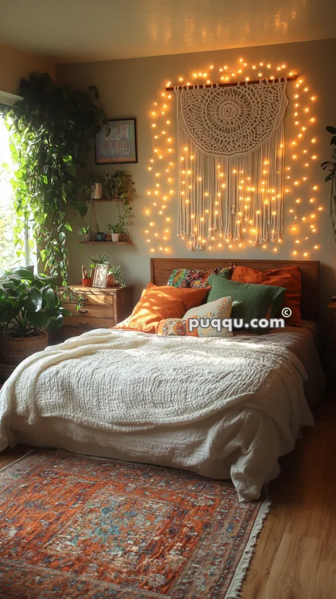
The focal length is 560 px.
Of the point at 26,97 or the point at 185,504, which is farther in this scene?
the point at 26,97

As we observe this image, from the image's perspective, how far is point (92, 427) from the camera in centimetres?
305

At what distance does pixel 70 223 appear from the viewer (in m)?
5.16

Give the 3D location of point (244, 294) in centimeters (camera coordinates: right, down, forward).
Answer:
(56, -4, 406)

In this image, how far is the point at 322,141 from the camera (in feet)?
14.3

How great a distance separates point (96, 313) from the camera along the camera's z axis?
4.83 metres

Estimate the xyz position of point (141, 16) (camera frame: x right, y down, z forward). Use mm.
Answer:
(-176, -1874, 3727)

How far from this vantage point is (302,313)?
4.53m

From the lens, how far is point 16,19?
3764 mm

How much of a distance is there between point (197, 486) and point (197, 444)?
21 cm

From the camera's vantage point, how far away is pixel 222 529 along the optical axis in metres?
2.45

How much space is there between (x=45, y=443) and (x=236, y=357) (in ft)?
4.02

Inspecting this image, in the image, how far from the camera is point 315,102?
4.33m

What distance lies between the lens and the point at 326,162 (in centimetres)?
431

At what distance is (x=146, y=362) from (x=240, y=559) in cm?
122

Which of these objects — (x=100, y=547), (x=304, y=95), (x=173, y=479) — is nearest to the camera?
(x=100, y=547)

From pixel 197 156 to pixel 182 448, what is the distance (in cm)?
269

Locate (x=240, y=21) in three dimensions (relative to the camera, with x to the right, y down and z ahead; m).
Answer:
(0.50, -1.90, 3.83)

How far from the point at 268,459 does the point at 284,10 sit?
9.18ft

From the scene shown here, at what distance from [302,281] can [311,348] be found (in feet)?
2.43

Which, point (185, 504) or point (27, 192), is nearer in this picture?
point (185, 504)

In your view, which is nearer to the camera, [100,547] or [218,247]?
[100,547]

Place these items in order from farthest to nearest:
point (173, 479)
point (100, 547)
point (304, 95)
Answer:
point (304, 95) → point (173, 479) → point (100, 547)
